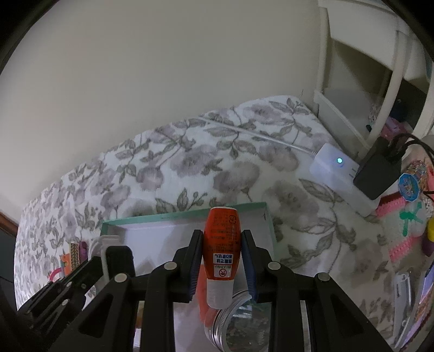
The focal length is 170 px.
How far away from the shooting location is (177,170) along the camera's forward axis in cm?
25.9

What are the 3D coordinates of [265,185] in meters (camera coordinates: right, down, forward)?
(0.061, -0.008, 0.219)

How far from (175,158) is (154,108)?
0.475ft

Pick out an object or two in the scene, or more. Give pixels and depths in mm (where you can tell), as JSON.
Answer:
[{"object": "black adapter", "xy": [376, 173]}, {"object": "round tin", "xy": [233, 322]}, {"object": "white shelf", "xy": [362, 38]}, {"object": "orange glue bottle", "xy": [223, 238], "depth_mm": 109}, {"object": "white power strip", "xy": [339, 170], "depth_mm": 177}]

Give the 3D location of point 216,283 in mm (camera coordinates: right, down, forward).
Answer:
(-2, 63, 101)

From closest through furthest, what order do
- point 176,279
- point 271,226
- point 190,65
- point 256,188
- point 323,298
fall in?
point 323,298
point 176,279
point 271,226
point 256,188
point 190,65

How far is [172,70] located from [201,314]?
38.7 cm

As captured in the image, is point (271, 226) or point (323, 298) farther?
point (271, 226)

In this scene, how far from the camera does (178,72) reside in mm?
259

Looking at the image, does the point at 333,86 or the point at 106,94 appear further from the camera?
the point at 333,86

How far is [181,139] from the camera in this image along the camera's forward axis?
295 mm

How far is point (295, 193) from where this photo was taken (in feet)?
0.674

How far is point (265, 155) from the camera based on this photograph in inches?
9.58

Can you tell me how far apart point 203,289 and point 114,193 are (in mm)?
232

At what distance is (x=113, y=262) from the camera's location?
4.16 inches

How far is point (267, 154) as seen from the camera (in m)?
0.245

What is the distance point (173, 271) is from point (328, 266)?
0.580 feet

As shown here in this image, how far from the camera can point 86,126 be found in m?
0.293
